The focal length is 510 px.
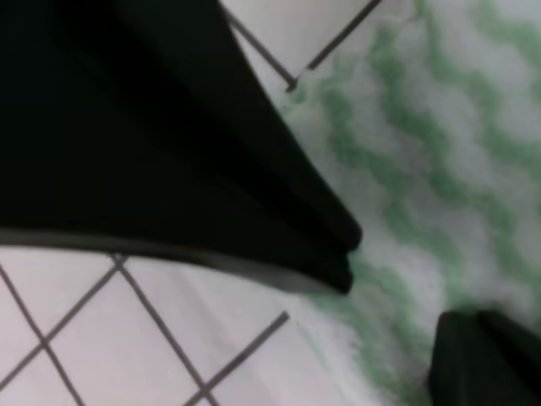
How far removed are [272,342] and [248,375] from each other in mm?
13

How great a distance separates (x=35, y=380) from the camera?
184 millimetres

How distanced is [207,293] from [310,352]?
0.122 ft

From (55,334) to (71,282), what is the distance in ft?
0.06

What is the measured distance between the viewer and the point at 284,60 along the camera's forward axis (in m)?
0.16

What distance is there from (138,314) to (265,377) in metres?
0.05

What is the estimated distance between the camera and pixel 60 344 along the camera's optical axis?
0.18 metres

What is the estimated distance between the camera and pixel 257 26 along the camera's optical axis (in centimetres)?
16.5

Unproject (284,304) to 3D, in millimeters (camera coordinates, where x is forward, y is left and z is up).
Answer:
(151, -7, -25)

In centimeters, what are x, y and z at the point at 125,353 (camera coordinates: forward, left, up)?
(17.3, 4.5, -4.5)

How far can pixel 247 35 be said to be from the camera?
166mm

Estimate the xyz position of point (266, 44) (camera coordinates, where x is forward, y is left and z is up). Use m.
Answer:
(0.163, -0.002, 0.055)

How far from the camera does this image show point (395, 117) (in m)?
0.12

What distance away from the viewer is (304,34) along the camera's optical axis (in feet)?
0.52

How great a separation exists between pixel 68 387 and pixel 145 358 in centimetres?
3.2

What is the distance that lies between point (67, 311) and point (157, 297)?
37 millimetres

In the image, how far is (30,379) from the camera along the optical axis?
185 millimetres

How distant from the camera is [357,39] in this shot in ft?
0.50
